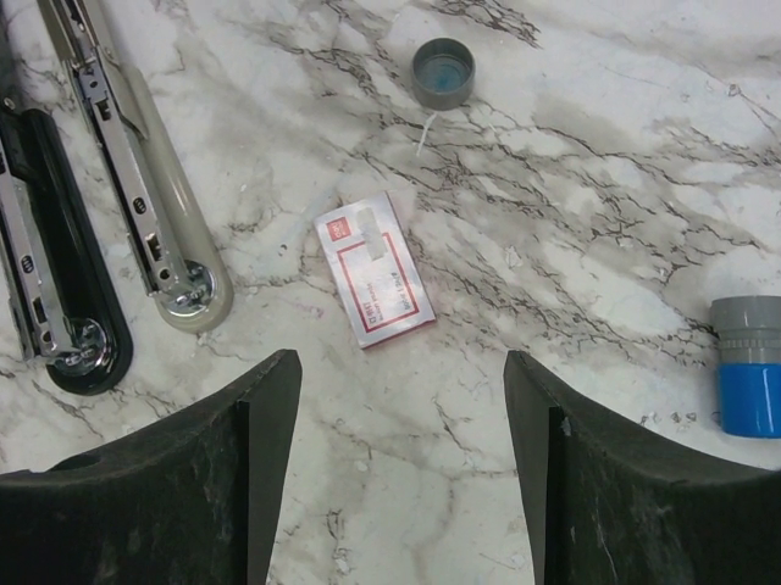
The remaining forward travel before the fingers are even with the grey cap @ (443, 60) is 19.2 centimetres.
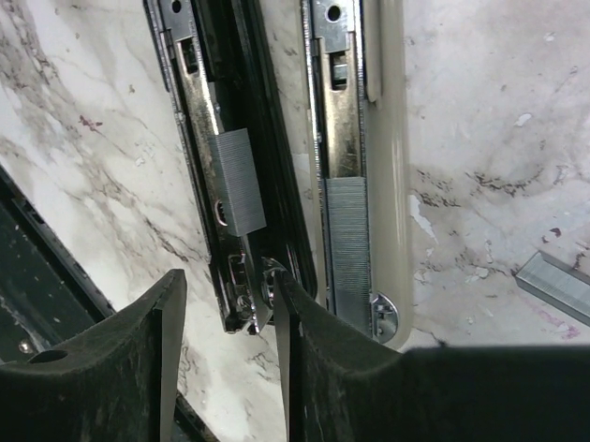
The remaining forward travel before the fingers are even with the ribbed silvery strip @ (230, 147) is 2.9 centimetres.
